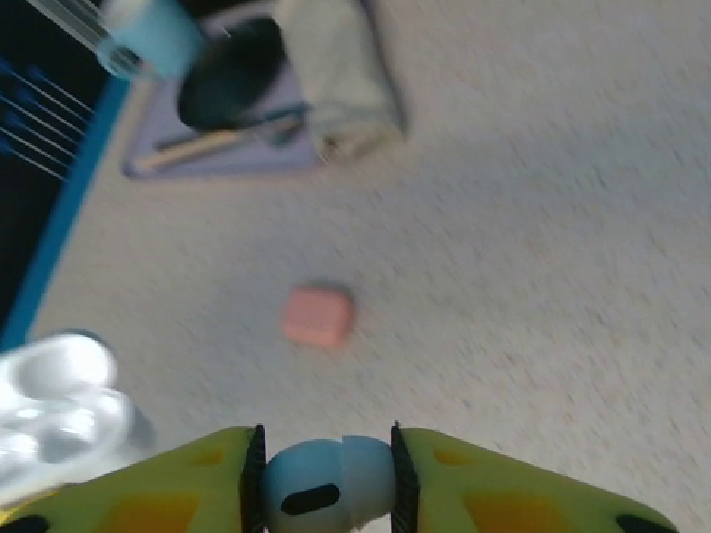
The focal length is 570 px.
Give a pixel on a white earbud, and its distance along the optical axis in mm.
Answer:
[318,485], 82 mm

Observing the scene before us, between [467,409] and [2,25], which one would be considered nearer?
[467,409]

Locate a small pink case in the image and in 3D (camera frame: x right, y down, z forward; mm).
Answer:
(318, 317), at (-29, 38, 439)

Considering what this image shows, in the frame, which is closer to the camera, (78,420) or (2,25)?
(78,420)

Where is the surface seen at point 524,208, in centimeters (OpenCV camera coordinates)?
(11.9, -4.1, 41.3)

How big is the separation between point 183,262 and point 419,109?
27.5 cm

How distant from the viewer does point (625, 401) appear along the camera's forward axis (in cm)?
33.8

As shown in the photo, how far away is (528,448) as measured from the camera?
1.159 ft

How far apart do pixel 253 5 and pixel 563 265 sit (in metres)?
0.507

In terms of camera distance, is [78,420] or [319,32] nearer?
[78,420]

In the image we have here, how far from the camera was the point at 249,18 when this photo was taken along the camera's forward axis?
64.1cm

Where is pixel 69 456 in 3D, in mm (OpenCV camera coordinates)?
(-84, 56, 164)

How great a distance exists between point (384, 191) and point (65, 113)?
21.08 inches

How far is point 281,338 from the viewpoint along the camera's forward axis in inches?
18.66

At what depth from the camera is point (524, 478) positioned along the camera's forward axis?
0.241 feet

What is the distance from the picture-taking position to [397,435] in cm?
8.8

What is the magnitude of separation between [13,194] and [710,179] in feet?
2.453

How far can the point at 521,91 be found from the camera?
451mm

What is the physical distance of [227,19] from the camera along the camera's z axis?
0.694 m
